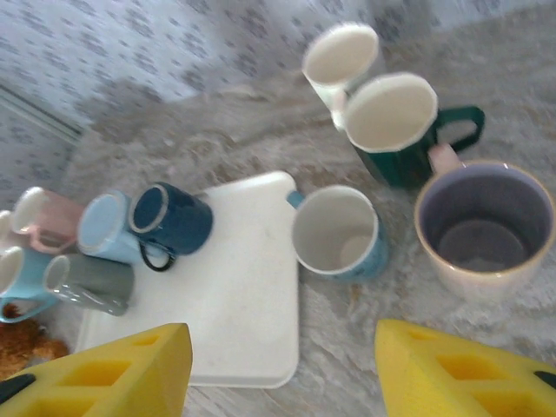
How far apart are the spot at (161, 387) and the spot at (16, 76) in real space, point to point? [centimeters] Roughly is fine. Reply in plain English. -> The distance separating the spot at (161, 387) and the spot at (16, 76) is roughly 87 cm.
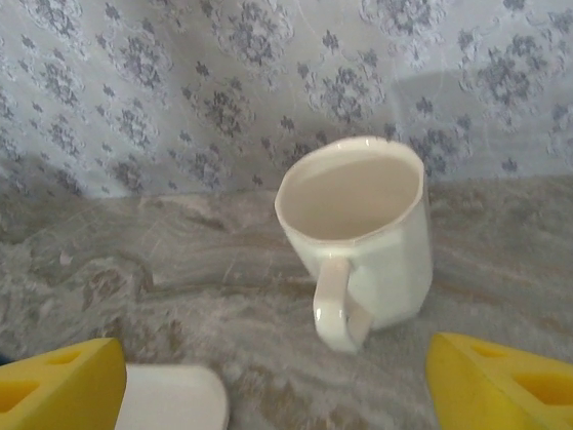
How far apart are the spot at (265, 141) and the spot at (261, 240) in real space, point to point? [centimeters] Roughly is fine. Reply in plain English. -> The distance separating the spot at (265, 141) and the spot at (261, 240) is roughly 9 cm.
